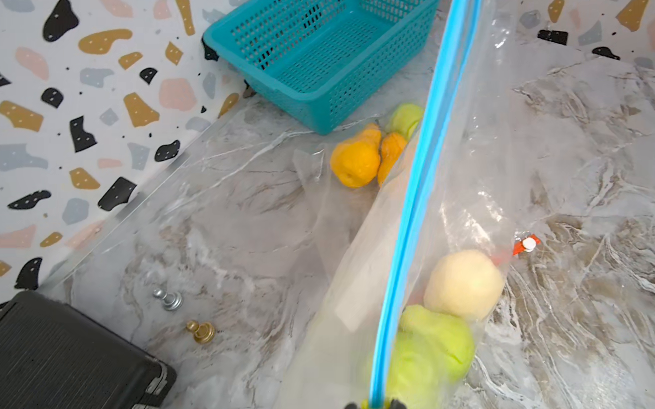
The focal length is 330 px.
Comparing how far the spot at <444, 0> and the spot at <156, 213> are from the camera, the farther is the spot at <444, 0>.
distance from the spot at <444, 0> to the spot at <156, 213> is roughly 0.67m
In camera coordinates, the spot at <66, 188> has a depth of 0.52m.
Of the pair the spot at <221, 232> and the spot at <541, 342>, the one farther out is the spot at <221, 232>.
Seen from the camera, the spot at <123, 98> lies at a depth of 0.53m.
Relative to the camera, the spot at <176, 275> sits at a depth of 0.48m.
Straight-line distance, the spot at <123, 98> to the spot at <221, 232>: 0.22m.
